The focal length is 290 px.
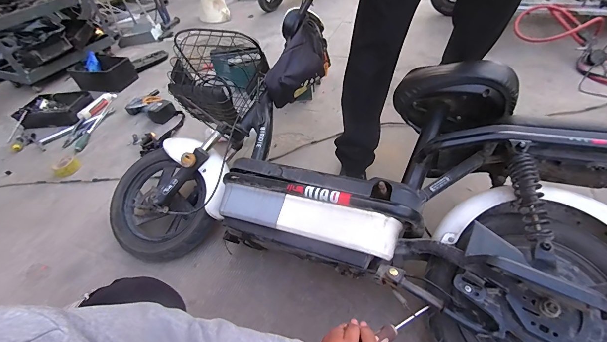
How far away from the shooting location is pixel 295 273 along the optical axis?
783 mm

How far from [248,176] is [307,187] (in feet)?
0.526

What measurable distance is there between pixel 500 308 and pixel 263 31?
219.1cm

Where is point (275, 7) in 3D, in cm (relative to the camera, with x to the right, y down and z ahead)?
(-22.4, -130.9, 233.6)

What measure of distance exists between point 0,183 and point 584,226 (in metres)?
1.894

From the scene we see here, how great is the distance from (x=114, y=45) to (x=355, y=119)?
191.9 cm

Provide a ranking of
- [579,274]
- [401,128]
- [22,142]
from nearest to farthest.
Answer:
[579,274] → [401,128] → [22,142]

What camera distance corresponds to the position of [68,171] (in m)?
1.170

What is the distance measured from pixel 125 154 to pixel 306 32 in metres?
0.910

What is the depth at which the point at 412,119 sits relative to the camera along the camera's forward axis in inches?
31.29

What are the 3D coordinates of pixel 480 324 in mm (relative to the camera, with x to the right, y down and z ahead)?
(301, 261, 492)

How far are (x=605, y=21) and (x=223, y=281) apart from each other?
6.505 feet

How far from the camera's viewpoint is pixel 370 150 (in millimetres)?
937

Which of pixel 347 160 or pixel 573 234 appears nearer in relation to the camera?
pixel 573 234

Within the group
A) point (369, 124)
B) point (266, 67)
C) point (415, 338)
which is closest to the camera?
point (415, 338)

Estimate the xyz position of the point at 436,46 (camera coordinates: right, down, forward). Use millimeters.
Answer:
(762, -714, 1670)

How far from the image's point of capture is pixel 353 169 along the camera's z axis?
3.175ft

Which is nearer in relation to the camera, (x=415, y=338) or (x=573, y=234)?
(x=573, y=234)

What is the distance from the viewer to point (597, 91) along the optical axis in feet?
4.068

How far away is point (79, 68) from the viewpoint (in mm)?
1605

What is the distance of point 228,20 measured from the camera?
224.4cm

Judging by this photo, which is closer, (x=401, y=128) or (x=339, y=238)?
(x=339, y=238)

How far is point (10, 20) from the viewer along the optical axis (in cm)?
142.7
